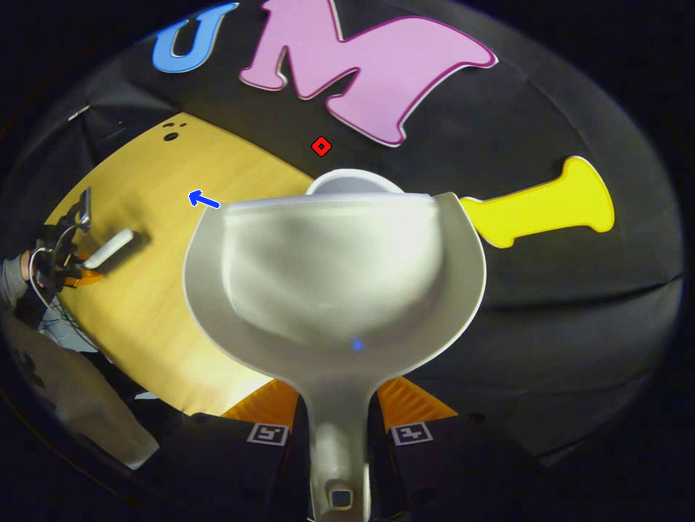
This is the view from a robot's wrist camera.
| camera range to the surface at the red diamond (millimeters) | 447 |
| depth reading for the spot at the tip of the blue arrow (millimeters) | 500 |
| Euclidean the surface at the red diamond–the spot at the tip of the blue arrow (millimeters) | 372 |
